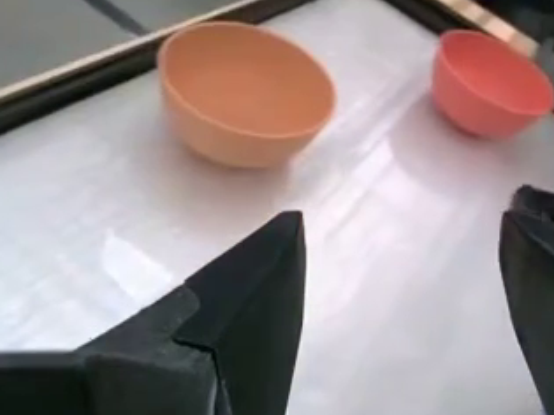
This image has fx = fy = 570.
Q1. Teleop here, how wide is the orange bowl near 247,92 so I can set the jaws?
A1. 0.152 metres.

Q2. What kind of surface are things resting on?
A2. A shiny white surface

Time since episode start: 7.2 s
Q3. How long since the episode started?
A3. 7.2 s

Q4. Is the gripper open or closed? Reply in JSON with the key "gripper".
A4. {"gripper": "open"}

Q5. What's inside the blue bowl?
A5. There's no blue bowl in view; the bowls are orange and red, and no contents are visible in them.

